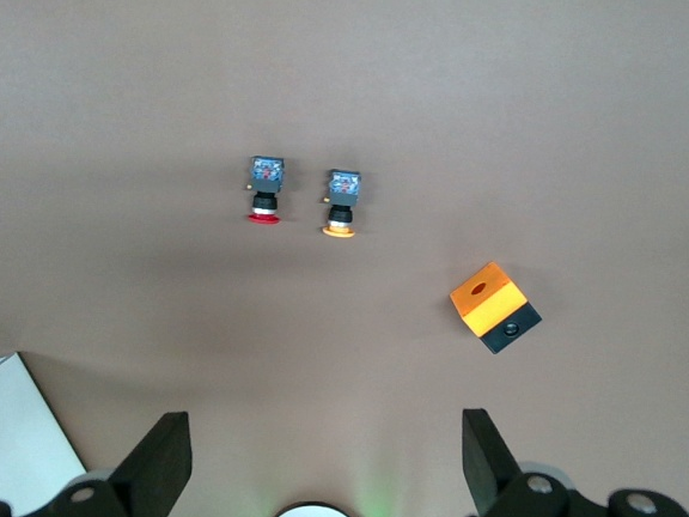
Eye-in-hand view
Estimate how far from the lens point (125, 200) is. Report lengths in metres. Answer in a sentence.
From the viewpoint of this photo, point (125, 200) is 0.570 metres away.
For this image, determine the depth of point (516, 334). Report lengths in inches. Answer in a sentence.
Point (516, 334) lies at roughly 21.1 inches from the camera.
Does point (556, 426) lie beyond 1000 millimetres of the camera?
Nope.
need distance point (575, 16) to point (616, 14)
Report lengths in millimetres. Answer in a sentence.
The distance separating point (575, 16) and point (616, 14) is roughly 45 millimetres.
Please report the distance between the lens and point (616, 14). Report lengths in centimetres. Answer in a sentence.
Point (616, 14) sits 49.3 centimetres from the camera.
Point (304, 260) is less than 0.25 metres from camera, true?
Nope.
